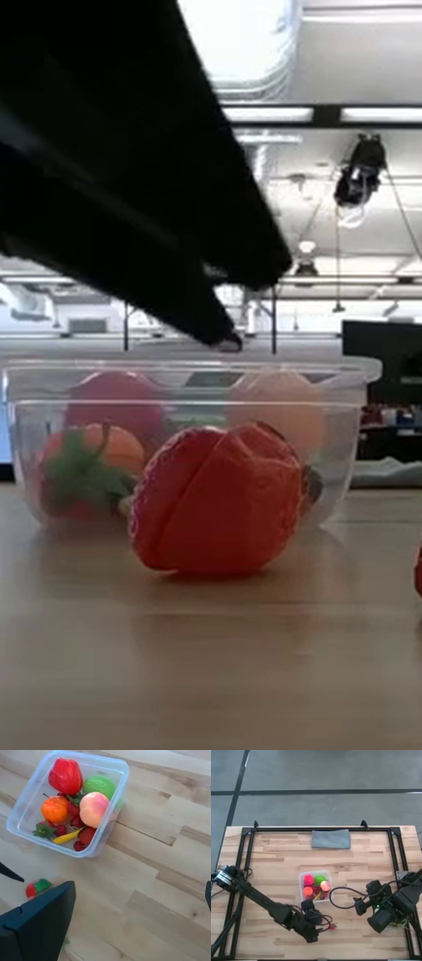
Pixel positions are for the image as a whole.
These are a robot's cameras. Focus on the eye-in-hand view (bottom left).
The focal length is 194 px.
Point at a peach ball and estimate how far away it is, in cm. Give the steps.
Location: (94, 808)
Endpoints: (86, 824), (99, 793)
Size in the image = √((99 - 86)² + (824 - 793)²) = 34 px
Physical size ≈ 5.1 cm
Depth = focal length · physical size / size in the image = 194 · 5.1 / 34 = 29.1 cm
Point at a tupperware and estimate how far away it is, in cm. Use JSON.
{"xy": [22, 825], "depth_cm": 33.2}
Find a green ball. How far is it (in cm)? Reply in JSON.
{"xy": [100, 785], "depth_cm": 32.2}
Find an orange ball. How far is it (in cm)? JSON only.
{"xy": [55, 809], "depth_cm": 33.4}
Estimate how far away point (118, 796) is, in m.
0.285
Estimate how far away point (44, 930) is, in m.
0.072
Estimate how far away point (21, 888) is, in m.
0.348
